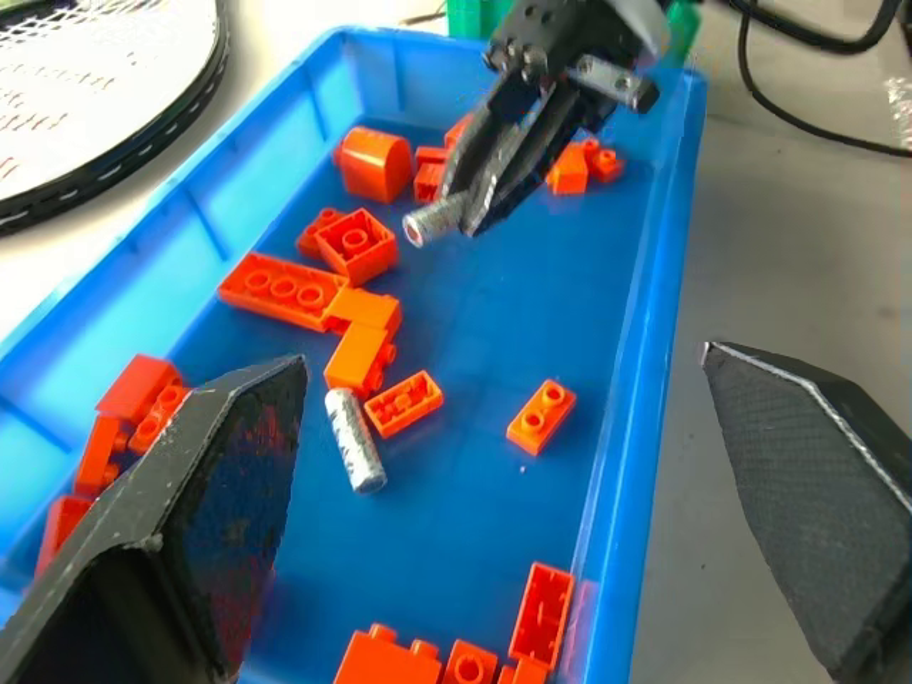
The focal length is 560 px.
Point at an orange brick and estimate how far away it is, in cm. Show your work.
Pixel: (530, 431)
Endpoints: (519, 445), (564, 388)
Apparent size = √((564 - 519)² + (445 - 388)²) = 73 px
Physical size ≈ 3.0 cm
Depth = focal length × physical size / apparent size = 560 × 3.0 / 73 = 23.0 cm
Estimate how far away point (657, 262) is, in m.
0.219
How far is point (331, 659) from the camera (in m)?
0.186
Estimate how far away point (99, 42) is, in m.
0.455
